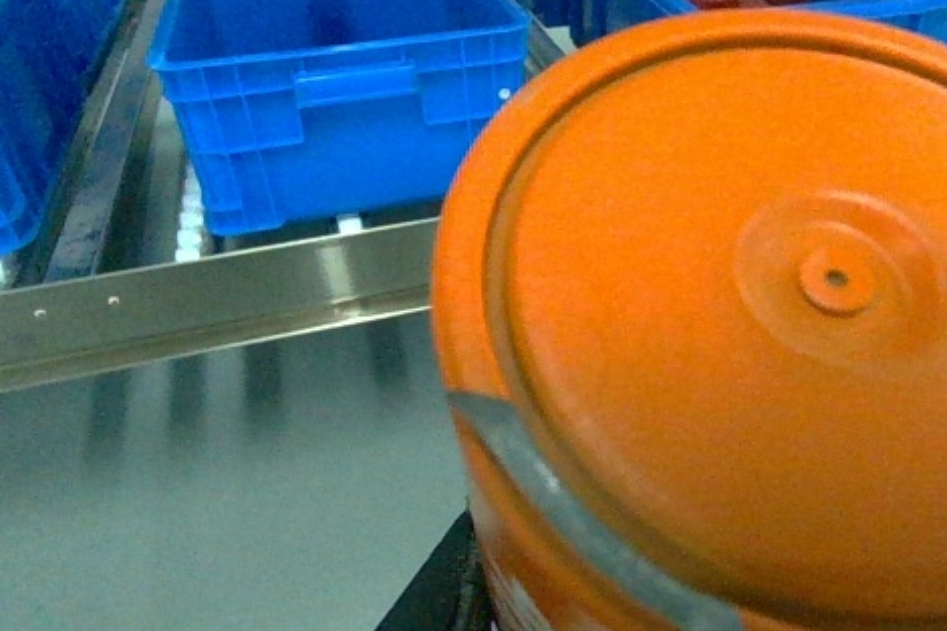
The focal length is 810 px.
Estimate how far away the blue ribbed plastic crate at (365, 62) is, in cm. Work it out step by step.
Real span ≈ 30.2 cm
Opposite edges: (167, 98), (526, 34)
Apparent span = √((526 - 167)² + (98 - 34)²) = 365 px
Distance from the camera = focal length × real span / apparent span = 810 × 30.2 / 365 = 67.0 cm
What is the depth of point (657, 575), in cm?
6.6
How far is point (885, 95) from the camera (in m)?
0.066
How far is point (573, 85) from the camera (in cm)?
6.5
